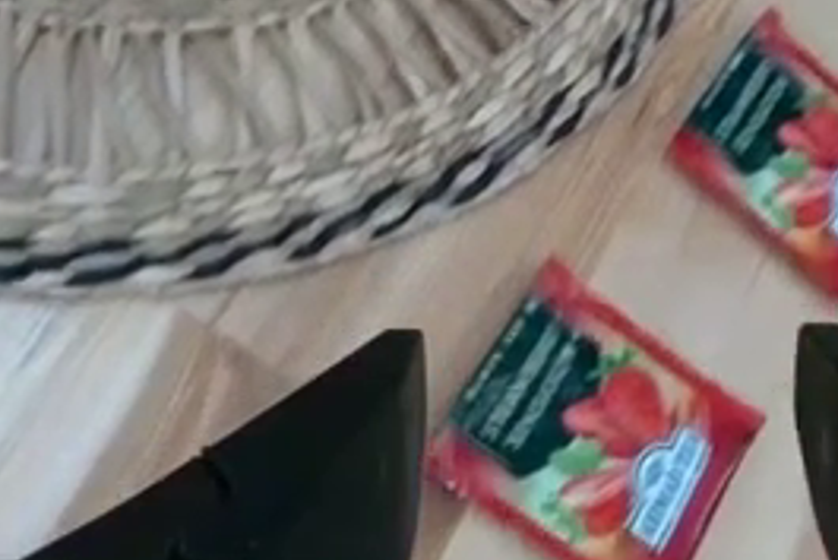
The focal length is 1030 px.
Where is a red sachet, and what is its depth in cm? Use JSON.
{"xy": [592, 441], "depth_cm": 26.2}
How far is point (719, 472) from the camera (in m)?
0.27
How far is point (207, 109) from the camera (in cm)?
25.3
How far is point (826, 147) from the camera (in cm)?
32.0
